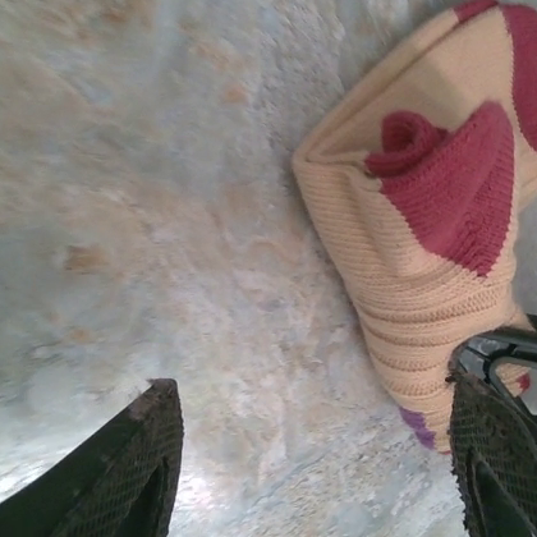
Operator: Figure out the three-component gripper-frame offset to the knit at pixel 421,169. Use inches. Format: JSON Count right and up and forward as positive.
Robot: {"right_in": 1.1, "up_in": 1.1, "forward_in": 2.2}
